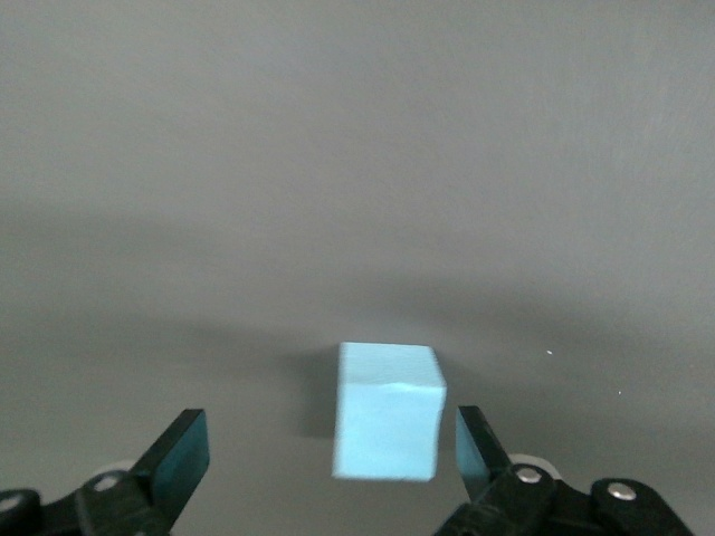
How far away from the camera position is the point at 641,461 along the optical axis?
0.320 metres

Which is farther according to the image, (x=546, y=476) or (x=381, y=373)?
(x=381, y=373)

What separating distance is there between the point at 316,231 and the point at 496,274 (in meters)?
0.119

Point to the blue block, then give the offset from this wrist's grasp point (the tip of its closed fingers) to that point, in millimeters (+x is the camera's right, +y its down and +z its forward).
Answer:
(385, 408), offset (24, 10, 65)

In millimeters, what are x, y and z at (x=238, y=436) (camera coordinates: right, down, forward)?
(-88, 117, 310)

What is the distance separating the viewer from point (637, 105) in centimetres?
25.6

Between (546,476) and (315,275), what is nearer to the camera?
(546,476)

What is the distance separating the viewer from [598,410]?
1.011 feet

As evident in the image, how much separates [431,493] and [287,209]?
234 millimetres

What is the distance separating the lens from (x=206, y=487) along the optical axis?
32.0 centimetres

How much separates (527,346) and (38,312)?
1.078 ft

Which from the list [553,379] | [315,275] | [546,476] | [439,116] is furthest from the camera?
[553,379]

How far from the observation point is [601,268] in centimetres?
28.2

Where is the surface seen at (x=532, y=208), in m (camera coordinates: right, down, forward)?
(0.108, -0.041, 0.271)

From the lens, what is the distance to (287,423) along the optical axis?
0.307 meters

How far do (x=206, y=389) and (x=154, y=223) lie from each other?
11.7cm

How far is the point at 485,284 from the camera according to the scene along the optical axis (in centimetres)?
28.3

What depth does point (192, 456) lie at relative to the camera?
14.0 cm
